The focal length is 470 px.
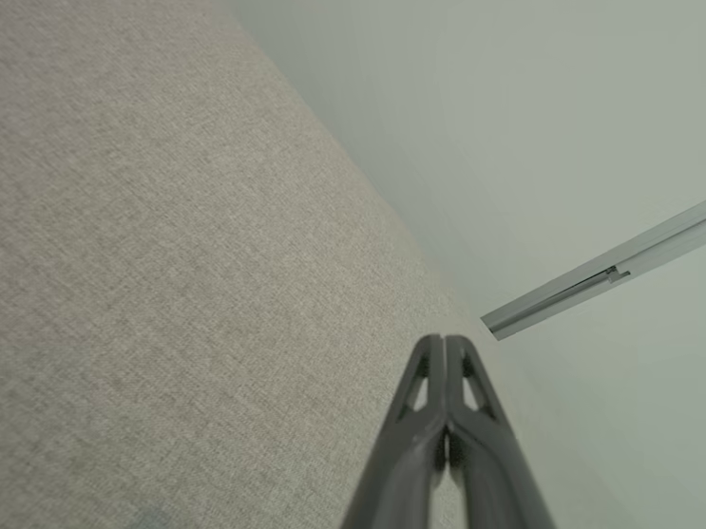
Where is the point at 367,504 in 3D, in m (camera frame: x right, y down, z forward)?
(0.002, 0.033, 0.062)

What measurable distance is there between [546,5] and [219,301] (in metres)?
0.57

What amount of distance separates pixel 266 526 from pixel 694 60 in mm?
684

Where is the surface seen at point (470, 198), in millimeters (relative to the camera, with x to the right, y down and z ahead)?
(180, -103, 705)

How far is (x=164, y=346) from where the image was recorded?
0.19m

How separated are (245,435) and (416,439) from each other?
0.446 ft

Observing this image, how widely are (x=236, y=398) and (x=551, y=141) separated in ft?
1.94

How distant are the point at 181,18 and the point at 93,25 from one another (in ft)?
0.27

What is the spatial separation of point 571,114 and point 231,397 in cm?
60.0

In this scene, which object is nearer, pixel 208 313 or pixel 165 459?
pixel 165 459

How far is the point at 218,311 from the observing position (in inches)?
8.45

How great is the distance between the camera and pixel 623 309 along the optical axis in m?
0.71

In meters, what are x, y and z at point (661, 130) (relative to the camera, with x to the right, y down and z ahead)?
(0.416, -0.188, 0.579)

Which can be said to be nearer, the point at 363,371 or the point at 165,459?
the point at 165,459

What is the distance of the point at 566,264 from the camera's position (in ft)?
2.31

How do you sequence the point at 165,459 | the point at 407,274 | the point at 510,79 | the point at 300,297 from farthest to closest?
the point at 510,79, the point at 407,274, the point at 300,297, the point at 165,459

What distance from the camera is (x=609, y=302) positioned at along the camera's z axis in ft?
2.34

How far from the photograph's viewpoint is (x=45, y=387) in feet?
0.52

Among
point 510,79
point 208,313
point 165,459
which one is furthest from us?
point 510,79

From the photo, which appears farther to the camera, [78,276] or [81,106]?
[81,106]

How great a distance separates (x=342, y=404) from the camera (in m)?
0.24

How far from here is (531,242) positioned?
27.84 inches

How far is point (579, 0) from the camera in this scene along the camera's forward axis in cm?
55.4
